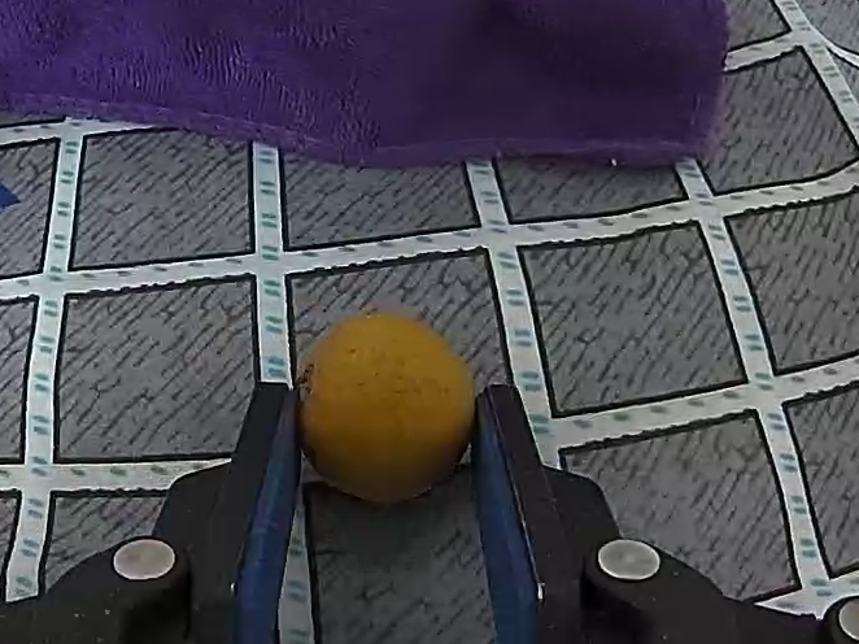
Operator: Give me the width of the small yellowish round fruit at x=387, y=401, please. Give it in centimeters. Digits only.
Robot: 2.5
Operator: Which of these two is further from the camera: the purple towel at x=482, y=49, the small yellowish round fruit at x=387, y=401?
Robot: purple towel
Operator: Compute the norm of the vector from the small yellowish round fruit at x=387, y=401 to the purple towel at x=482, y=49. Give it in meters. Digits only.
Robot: 0.070
